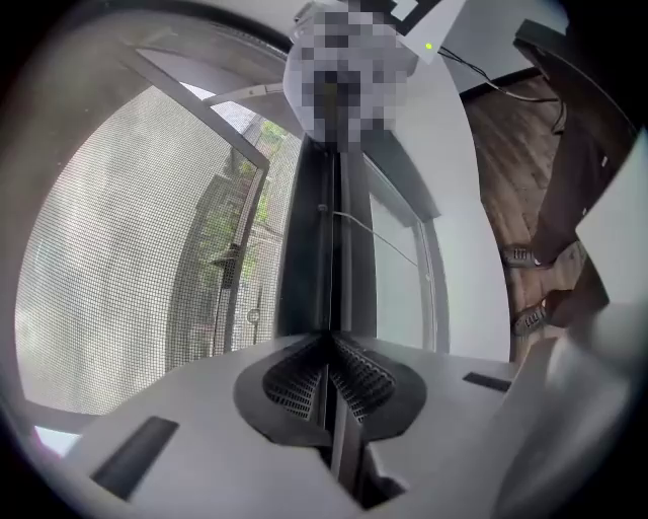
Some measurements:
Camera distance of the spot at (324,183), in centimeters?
The z-distance from the camera to the spot at (324,183) is 15.0 centimeters.
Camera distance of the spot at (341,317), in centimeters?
The z-distance from the camera to the spot at (341,317) is 12.3 centimeters.
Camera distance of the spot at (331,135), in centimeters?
The z-distance from the camera to the spot at (331,135) is 15.2 centimeters.
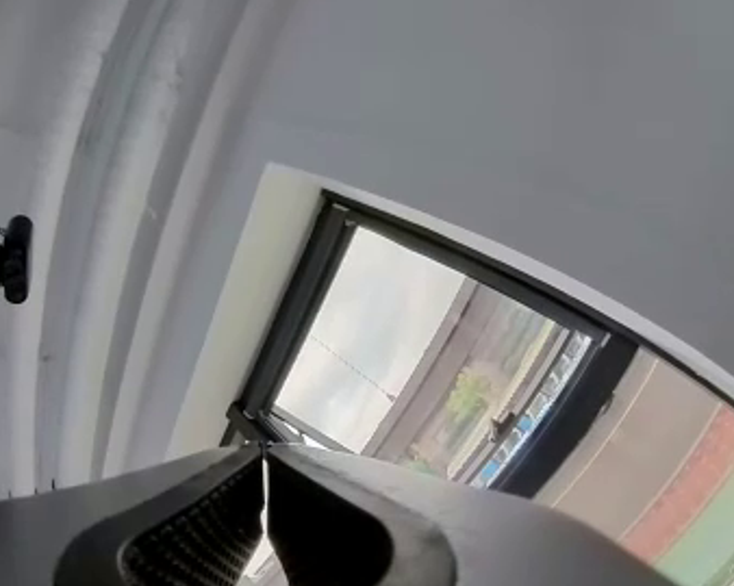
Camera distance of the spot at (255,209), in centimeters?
The z-distance from the camera to the spot at (255,209) is 84.3 centimeters.
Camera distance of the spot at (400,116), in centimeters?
The z-distance from the camera to the spot at (400,116) is 66.3 centimeters.
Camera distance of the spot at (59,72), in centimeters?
The z-distance from the camera to the spot at (59,72) is 45.3 centimeters.
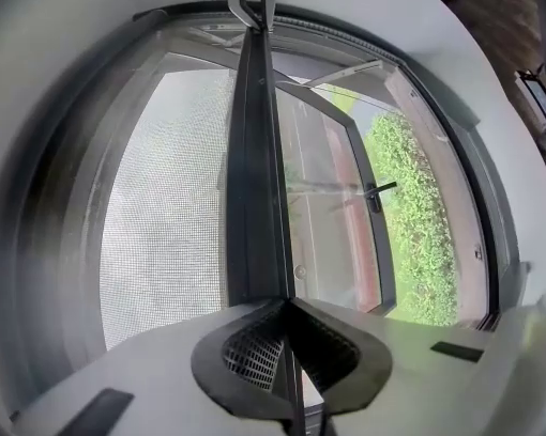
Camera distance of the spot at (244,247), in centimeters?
The z-distance from the camera to the spot at (244,247) is 11.1 centimeters.
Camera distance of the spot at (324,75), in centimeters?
The z-distance from the camera to the spot at (324,75) is 44.6 centimeters.
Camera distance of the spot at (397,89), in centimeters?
The z-distance from the camera to the spot at (397,89) is 39.2 centimeters.
